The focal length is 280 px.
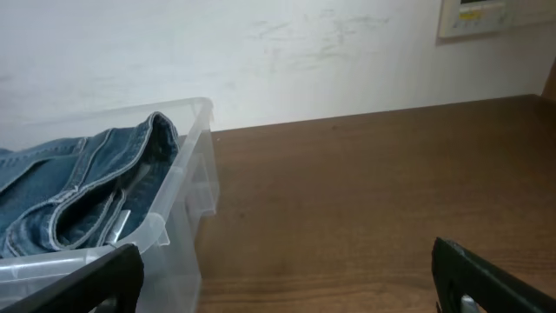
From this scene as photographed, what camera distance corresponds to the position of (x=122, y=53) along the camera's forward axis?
0.561 metres

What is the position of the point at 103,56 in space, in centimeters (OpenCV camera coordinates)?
(-34.6, -19.8, 56.3)

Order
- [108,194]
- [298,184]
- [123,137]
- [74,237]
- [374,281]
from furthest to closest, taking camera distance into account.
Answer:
[298,184] > [123,137] > [374,281] > [108,194] > [74,237]

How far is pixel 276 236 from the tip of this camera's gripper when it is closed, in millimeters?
252

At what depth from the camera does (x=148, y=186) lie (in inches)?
11.36

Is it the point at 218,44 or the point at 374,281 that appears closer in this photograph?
the point at 374,281

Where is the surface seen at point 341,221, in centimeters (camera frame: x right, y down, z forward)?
(8.2, 8.1, 34.7)

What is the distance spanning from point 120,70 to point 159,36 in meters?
0.113

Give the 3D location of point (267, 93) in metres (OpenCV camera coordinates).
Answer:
(-0.018, -0.133, 0.605)

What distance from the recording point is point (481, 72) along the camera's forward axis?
0.588 meters

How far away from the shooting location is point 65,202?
19.6cm

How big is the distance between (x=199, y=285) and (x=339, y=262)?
14.7 centimetres

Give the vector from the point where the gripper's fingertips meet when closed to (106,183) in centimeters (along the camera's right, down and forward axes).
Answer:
(-13.8, -1.2, 13.4)

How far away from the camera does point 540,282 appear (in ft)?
0.829

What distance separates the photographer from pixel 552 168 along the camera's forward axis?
389 mm

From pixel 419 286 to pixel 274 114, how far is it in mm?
446

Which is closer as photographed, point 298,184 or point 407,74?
point 298,184

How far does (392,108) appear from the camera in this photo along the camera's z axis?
0.625m

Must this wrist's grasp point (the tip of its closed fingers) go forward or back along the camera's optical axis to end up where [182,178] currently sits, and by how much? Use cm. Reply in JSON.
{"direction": "forward", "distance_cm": 13.2}

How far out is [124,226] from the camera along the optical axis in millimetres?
235

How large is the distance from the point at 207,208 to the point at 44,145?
21.7 centimetres

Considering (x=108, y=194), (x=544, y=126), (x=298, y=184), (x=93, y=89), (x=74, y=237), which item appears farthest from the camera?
(x=93, y=89)

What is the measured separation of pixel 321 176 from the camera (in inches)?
17.16

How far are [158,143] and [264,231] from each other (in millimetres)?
164

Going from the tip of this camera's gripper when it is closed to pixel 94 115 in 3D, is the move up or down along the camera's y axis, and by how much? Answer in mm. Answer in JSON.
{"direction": "up", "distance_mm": 91}

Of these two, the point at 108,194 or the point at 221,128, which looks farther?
the point at 221,128

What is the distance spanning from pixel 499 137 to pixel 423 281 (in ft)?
1.147
